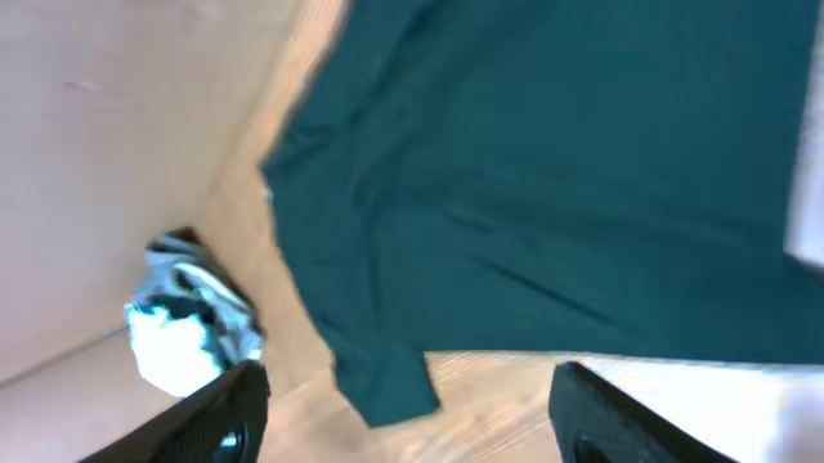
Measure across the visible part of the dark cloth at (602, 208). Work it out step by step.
True size ≈ 57.6 cm
Edge pixels: (275, 214), (785, 205)
Size in pixels = √((785 - 275)² + (214 - 205)²) = 510 px
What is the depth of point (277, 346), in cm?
73.5
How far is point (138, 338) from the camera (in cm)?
77.8
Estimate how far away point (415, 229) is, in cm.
49.7
